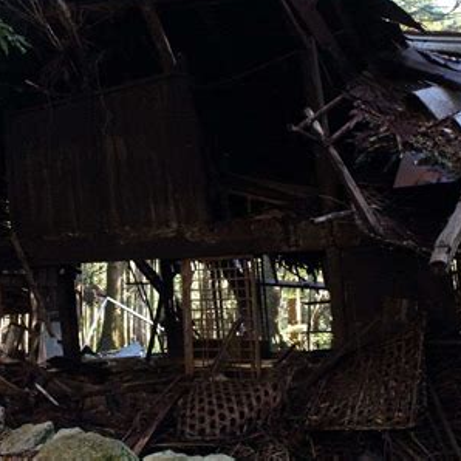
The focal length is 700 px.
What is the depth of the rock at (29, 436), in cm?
492.0
